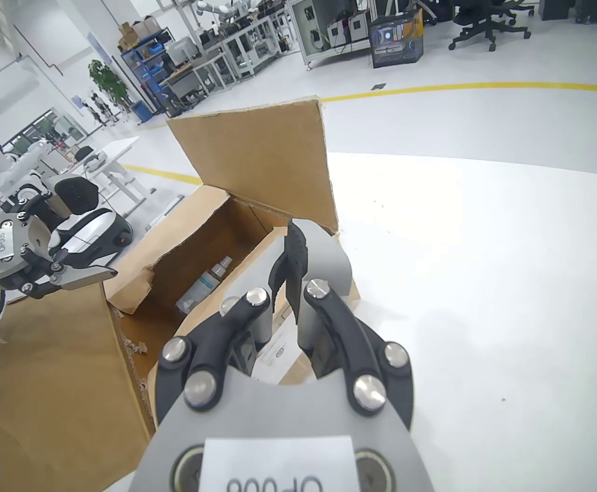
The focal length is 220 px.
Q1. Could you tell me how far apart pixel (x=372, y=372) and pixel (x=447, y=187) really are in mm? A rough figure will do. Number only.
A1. 441

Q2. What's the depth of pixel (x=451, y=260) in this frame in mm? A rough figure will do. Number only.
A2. 313

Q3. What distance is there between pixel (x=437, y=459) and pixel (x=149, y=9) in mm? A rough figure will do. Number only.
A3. 7317

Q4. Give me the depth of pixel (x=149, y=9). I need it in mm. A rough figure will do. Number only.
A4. 4376

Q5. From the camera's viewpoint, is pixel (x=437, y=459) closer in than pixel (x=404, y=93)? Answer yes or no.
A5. Yes.

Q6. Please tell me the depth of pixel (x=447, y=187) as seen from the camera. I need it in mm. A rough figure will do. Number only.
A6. 390

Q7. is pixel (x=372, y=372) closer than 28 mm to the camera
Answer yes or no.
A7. No.

